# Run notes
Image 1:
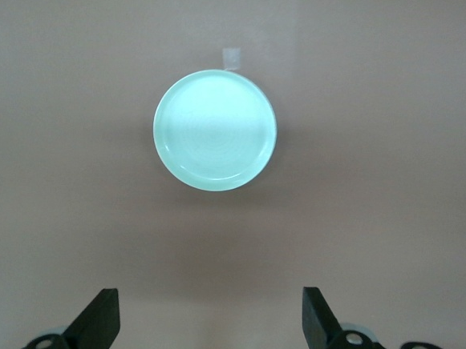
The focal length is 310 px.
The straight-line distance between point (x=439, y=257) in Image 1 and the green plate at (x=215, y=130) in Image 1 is 18 in.
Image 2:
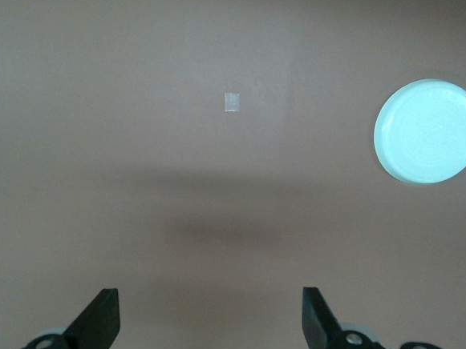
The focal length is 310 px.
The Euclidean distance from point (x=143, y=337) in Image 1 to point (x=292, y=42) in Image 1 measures 23 in.
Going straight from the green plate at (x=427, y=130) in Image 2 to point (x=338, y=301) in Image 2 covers 13 in.
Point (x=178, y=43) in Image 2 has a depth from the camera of 20 in.
